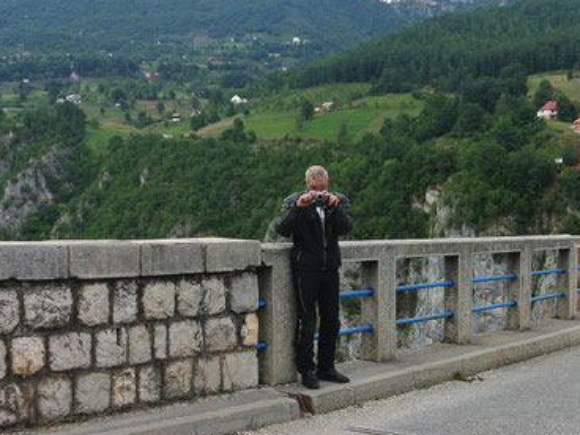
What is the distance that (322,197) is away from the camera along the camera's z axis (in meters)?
6.92

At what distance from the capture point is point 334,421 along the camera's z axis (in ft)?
21.7

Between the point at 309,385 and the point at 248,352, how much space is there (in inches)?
22.9

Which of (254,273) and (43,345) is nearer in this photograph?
(43,345)

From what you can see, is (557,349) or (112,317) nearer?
(112,317)

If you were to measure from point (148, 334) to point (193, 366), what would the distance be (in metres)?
0.49

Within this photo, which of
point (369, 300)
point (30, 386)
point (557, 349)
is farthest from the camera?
point (557, 349)

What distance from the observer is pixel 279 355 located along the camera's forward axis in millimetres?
7168

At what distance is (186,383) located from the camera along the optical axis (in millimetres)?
6516

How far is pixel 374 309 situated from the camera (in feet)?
26.8

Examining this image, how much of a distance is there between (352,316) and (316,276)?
62.0m

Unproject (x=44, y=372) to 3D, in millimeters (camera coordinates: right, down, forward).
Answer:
(-1641, 1043, 5774)

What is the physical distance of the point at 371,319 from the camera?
8.23 metres

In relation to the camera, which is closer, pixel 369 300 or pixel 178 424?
pixel 178 424

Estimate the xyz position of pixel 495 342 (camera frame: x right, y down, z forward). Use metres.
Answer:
(2.31, 1.41, 9.52)

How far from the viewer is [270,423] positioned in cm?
649

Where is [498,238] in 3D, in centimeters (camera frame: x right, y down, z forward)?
(232, 24, 949)

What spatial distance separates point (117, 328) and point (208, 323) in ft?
2.63

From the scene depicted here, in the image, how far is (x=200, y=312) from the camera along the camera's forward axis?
6.59 meters

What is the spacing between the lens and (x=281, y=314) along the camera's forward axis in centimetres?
714

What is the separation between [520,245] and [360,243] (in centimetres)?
304

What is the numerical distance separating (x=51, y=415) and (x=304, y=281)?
2236mm

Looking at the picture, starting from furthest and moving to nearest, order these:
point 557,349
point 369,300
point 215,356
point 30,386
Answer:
point 557,349 → point 369,300 → point 215,356 → point 30,386
